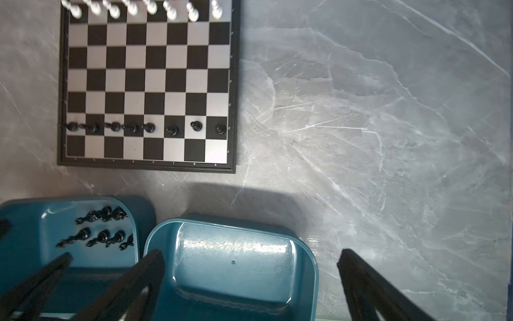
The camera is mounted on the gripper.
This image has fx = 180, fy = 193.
Would it be wrong to say the board @ (147, 68) is in the left half of the picture?
A. yes
B. no
-> B. no
Sorting the image centre and the board @ (147, 68) by x ascending, which comes first, the centre or the object?
A. the object
B. the centre
-> A. the object
